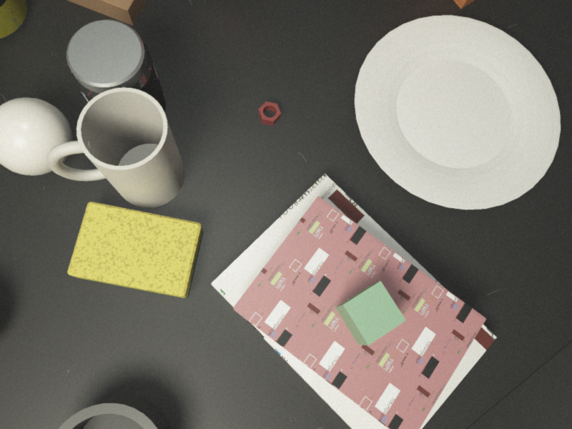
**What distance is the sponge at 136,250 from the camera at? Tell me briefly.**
It's 0.424 metres away.

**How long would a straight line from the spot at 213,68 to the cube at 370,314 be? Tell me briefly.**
Best guess: 0.292 metres.

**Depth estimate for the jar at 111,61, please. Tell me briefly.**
Roughly 0.387 metres from the viewpoint.

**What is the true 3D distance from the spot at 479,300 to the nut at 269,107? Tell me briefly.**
roughly 0.273 metres

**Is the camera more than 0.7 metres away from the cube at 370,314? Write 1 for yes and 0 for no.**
0

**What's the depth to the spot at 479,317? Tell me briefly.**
Somewhere near 0.412 metres.

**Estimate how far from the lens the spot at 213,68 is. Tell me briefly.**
Roughly 0.501 metres.

